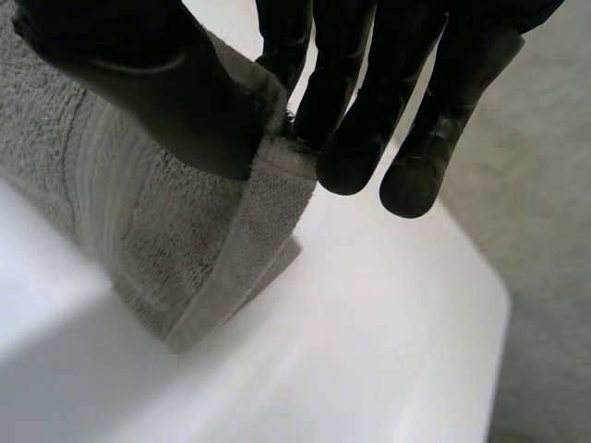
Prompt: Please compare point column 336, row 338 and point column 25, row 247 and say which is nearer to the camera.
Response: Point column 25, row 247.

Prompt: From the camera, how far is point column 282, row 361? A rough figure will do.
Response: 0.32 m.

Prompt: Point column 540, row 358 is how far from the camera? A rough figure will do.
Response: 0.73 m.

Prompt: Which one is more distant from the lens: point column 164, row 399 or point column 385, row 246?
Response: Point column 385, row 246.

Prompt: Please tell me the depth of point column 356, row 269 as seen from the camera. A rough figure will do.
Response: 0.45 m.

